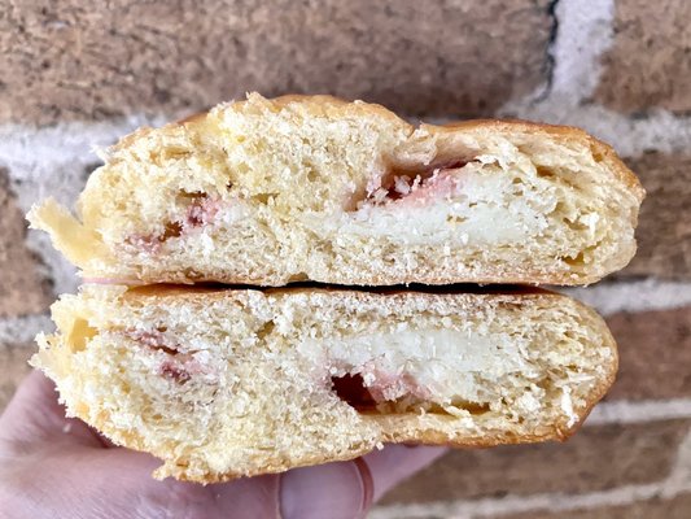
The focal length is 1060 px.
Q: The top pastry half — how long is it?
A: Probably 110 mm.
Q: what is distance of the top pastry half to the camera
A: It's about 193 mm away.
